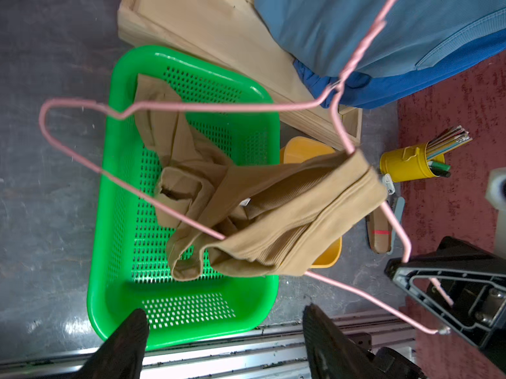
### Where is the green basket at pixel (x=218, y=305) left-right relative to the gripper fingers, and how far, in cm? Format: JSON Use signs: + is right.
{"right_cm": -1.2}

### After going 8 centimetres forward, am I still short of the green basket at pixel (x=218, y=305)? Format: JSON
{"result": true}

